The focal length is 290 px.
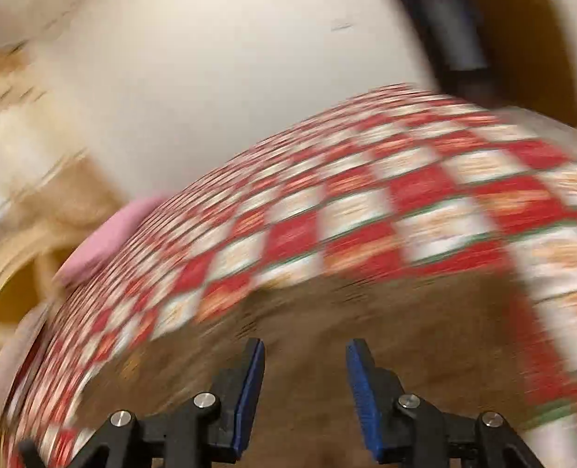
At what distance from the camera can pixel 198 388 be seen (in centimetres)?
25.4

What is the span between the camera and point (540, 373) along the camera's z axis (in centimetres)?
10.2

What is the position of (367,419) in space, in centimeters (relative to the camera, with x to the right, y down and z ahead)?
(2.2, 5.1, 6.5)

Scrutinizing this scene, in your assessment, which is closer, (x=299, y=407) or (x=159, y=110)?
(x=299, y=407)

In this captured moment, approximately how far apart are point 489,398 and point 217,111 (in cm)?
220.6

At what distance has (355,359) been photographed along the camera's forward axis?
94 millimetres

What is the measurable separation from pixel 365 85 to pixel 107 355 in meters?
2.120

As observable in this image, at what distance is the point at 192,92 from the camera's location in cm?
188.3

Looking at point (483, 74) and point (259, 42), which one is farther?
point (483, 74)

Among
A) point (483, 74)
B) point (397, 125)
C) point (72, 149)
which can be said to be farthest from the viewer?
point (483, 74)

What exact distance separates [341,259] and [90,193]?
6.715ft

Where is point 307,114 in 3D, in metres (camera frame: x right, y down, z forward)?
(0.127, -0.880, 1.966)

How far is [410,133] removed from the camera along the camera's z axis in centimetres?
48.7

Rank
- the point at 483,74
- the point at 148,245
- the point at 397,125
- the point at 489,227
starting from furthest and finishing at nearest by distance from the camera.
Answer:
the point at 483,74, the point at 148,245, the point at 397,125, the point at 489,227

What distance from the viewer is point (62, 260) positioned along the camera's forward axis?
1333 mm

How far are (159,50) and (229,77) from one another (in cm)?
63.0

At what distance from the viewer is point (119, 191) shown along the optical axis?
2045 millimetres

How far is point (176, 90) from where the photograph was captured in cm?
186.8

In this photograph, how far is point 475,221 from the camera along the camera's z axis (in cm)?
23.9

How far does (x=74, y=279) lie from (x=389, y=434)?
1616 millimetres

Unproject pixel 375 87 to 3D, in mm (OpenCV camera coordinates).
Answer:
(612, -1097, 1833)

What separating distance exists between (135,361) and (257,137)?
76.00 inches

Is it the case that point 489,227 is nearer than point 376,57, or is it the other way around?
point 489,227
